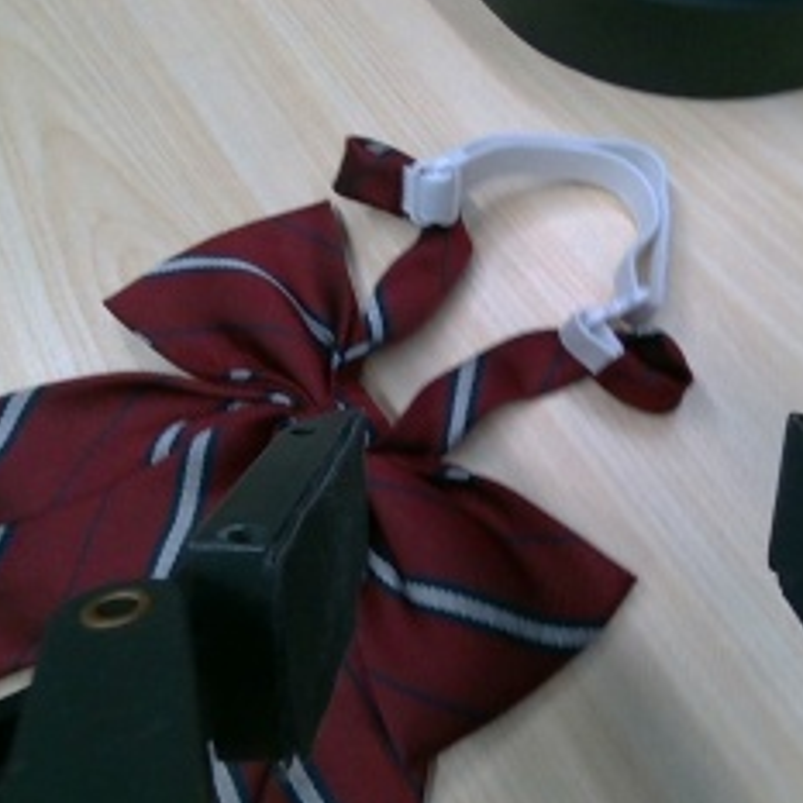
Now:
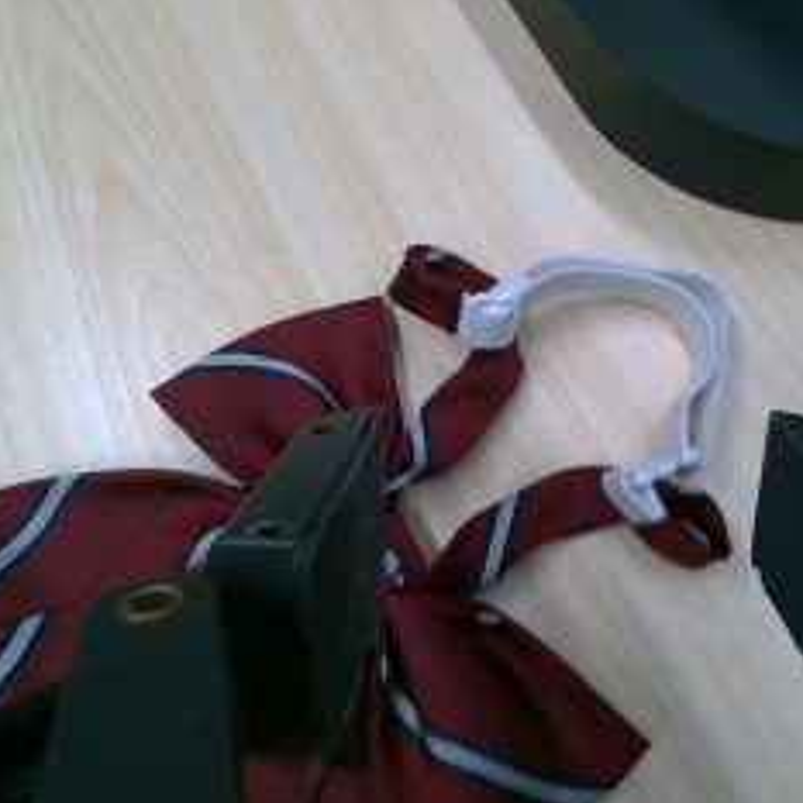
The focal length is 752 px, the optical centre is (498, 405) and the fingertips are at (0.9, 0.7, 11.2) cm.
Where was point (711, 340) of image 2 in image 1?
[651, 200]
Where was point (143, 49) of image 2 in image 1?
[79, 14]
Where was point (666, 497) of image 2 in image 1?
[622, 335]
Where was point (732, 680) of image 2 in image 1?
[711, 512]
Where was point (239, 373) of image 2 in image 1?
[191, 276]
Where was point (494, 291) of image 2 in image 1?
[433, 160]
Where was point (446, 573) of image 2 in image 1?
[411, 436]
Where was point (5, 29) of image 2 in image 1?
out of view
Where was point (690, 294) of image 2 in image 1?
[626, 161]
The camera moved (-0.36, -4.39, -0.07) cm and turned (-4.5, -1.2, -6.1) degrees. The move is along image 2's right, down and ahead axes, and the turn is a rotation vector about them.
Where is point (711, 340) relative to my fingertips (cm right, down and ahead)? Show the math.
Match in image 1: (651, 200)
Lens distortion: small
Without the rotation = (651, 200) rotated by (4.5, 1.2, 6.1) degrees = (696, 153)
Shift in y = 153 - 340 = -187 px
Pixels from centre = 153 - 405 = -252 px
Depth = (focal length * move down - pixels from centre * move ahead) / shift = (752 * (-4.39) - (-252) * (-0.07)) / (-187) = (-3301.28 - 17.64) / (-187) = -3318.92 / (-187) = 17.7 cm
Right of the camera = (x - centre x) * depth / focal length = (711 - 498) * 17.7 / 752 = 5.0 cm
Down from the camera = (y - centre y) * depth / focal length = (340 - 405) * 17.7 / 752 = -1.5 cm
From the fingertips = (right, down, depth) - fingertips = (5.0, -1.5, 17.7) - (0.9, 0.7, 11.2) = (4.1, -2.2, 6.5) cm
Would the fingertips close on that exact spot? no
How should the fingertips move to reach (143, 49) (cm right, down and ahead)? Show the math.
Match in image 1: (79, 14)
Lens distortion: small
Without the rotation = (79, 14) rotated by (4.5, 1.2, 6.1) degrees = (128, -103)
Shift in y = -103 - 49 = -152 px
Pixels from centre = -103 - 405 = -508 px
Depth = (focal length * move down - pixels from centre * move ahead) / shift = (752 * (-4.39) - (-508) * (-0.07)) / (-152) = (-3301.28 - 35.56) / (-152) = -3336.84 / (-152) = 22.0 cm
Right of the camera = (x - centre x) * depth / focal length = (143 - 498) * 22.0 / 752 = -10.4 cm
Down from the camera = (y - centre y) * depth / focal length = (49 - 405) * 22.0 / 752 = -10.4 cm
From the fingertips = (right, down, depth) - fingertips = (-10.4, -10.4, 22.0) - (0.9, 0.7, 11.2) = (-11.3, -11.1, 10.8) cm
Would the fingertips close on that exact spot? no
